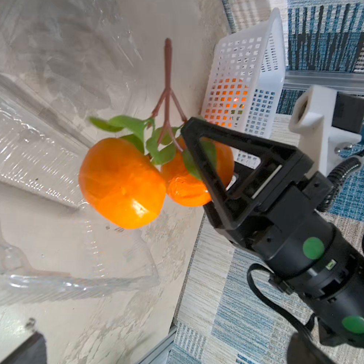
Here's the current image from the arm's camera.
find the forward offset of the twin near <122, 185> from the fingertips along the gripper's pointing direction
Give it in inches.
4.4 inches

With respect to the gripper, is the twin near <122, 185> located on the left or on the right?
Left

